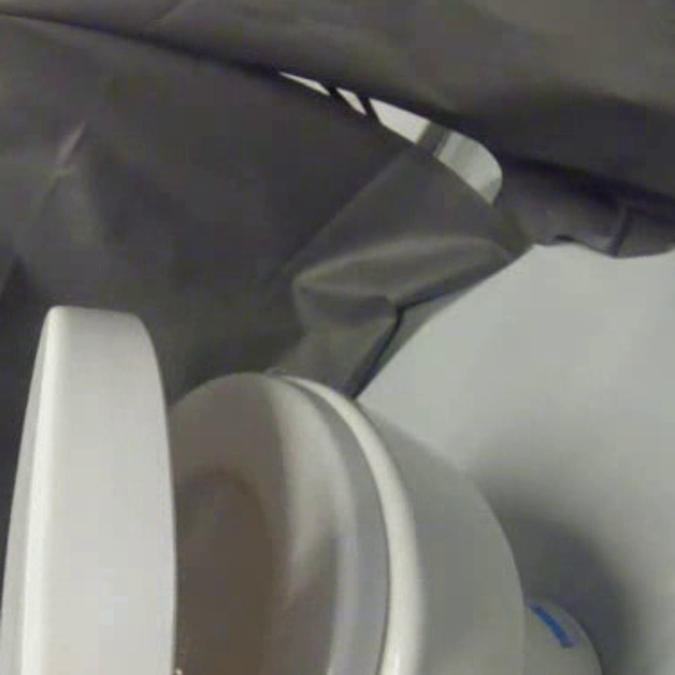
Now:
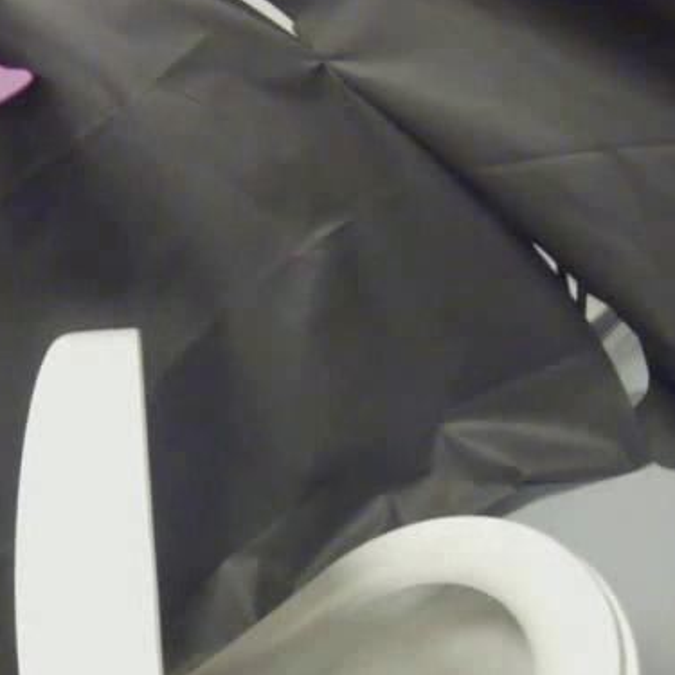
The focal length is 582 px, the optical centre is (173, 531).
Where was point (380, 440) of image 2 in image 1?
[230, 323]
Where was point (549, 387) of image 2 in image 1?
[380, 204]
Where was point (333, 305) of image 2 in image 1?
[110, 211]
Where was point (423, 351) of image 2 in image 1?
[227, 220]
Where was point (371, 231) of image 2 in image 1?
[109, 126]
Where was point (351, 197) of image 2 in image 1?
[72, 104]
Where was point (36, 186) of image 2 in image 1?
out of view
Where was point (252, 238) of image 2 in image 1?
out of view
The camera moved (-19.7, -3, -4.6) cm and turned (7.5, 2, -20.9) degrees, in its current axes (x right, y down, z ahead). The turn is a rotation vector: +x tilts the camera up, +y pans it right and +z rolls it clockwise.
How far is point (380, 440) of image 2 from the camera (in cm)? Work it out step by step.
Match in image 1: (230, 323)
Lens distortion: too large to triangulate
Depth ≈ 98.3 cm
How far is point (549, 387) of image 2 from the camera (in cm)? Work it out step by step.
Match in image 1: (380, 204)
Lens distortion: too large to triangulate
Depth ≈ 79.9 cm
